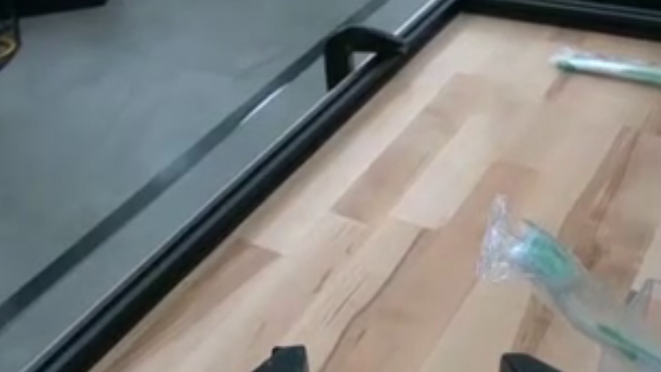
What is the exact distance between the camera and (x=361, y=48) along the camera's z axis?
2.213 ft

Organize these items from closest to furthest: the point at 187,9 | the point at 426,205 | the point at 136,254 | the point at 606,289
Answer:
the point at 606,289 < the point at 426,205 < the point at 136,254 < the point at 187,9

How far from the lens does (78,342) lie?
1.419 feet

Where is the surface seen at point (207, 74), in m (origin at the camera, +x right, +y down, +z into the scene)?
(-0.444, -0.396, 2.568)

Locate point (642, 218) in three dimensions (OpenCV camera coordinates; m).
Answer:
(0.216, 0.023, 0.476)

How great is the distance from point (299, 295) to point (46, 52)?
9.048 feet

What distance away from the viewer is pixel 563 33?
695mm

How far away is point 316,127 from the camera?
0.60 metres

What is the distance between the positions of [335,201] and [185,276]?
0.13 metres

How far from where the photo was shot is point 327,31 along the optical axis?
8.879 ft

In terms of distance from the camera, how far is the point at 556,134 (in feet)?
1.85

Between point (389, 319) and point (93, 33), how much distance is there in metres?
2.85

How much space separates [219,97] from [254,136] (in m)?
0.31

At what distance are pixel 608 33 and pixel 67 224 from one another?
1657mm

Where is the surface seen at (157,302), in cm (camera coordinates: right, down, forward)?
(-11.8, 8.0, 47.1)

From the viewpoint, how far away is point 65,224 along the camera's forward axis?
1.97 m

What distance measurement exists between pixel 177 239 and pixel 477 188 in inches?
8.84

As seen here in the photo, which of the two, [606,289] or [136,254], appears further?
[136,254]

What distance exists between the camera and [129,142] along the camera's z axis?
227.5 cm

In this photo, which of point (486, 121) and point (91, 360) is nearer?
point (91, 360)

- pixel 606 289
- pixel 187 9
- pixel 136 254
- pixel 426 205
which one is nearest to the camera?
pixel 606 289

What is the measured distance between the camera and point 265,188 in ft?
1.80

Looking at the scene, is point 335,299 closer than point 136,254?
Yes
